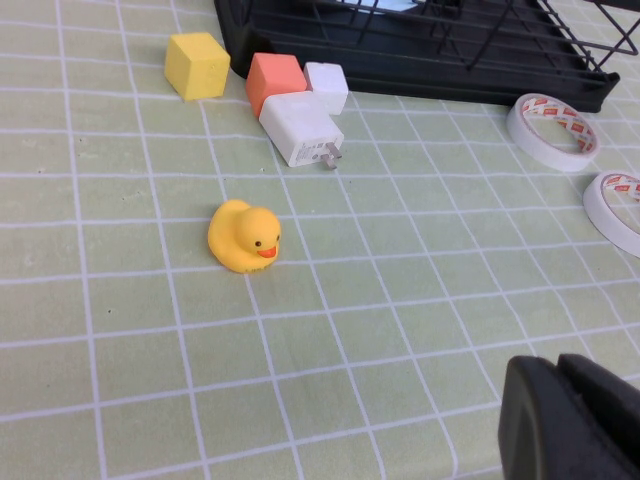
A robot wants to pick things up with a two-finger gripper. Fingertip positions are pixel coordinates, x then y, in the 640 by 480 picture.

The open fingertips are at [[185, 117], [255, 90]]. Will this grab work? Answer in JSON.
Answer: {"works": false, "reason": "slips"}

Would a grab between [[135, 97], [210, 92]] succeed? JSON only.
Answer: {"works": false, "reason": "finger_hits_object"}

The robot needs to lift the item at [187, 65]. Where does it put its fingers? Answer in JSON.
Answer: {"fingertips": [[160, 81], [230, 77]]}

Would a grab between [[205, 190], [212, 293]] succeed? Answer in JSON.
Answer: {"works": false, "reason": "slips"}

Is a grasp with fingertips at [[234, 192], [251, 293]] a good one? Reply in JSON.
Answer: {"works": true}

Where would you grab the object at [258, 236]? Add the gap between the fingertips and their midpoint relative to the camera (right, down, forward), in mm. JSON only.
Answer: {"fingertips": [[185, 250], [288, 239]], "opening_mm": 69, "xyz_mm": [-50, -3, 387]}

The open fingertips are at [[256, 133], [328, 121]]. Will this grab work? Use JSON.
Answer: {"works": true}

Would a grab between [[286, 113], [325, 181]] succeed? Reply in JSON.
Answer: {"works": false, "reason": "finger_hits_object"}

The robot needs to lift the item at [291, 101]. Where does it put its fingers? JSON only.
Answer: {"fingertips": [[261, 149], [345, 142]]}

